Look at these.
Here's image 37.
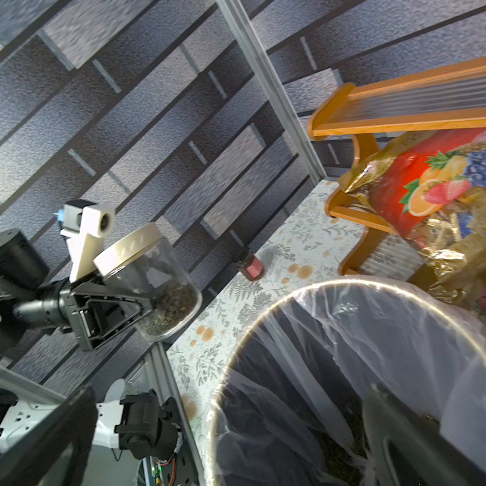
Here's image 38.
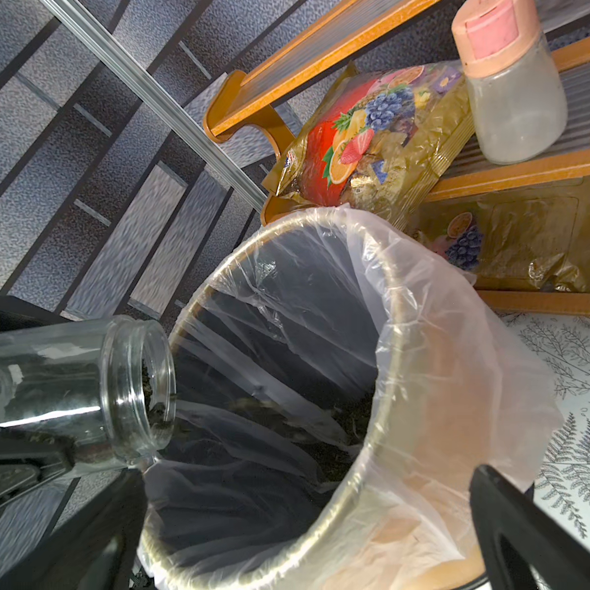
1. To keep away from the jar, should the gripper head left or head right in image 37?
right
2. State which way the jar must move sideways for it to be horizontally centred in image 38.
left
